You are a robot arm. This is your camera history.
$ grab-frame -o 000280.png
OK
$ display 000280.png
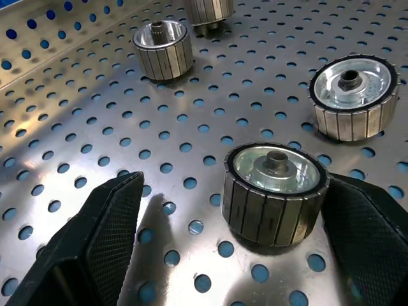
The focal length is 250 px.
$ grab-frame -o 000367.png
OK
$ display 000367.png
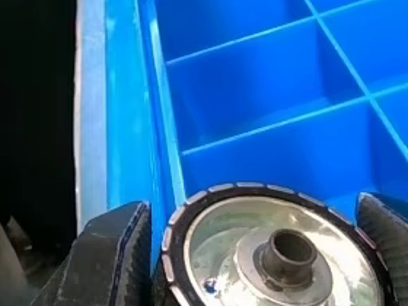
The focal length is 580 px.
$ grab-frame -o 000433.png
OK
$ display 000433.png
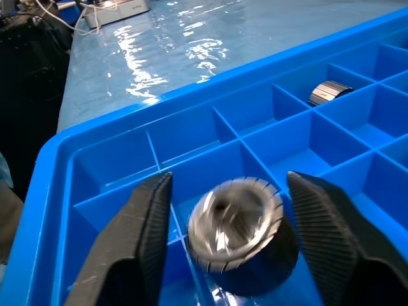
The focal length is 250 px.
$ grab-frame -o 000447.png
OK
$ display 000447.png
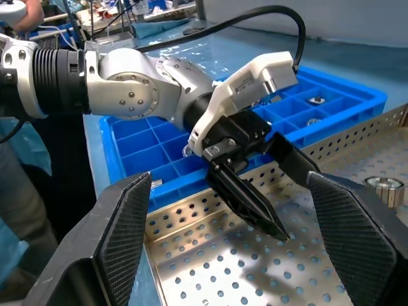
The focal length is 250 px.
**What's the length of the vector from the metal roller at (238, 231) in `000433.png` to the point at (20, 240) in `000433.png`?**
3.9 inches.

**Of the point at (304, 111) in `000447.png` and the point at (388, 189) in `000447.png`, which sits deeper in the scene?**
The point at (304, 111) in `000447.png`.

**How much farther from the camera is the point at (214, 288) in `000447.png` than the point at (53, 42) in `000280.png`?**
1.2 inches.

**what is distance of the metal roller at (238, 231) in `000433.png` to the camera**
3.5 inches.

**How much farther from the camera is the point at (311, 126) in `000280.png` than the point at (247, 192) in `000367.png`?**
1.6 inches.

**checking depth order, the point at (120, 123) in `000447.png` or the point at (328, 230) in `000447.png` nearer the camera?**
The point at (328, 230) in `000447.png`.

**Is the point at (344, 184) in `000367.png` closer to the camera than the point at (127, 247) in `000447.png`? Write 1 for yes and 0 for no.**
0

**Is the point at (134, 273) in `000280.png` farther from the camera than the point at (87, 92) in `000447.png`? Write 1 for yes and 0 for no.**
0

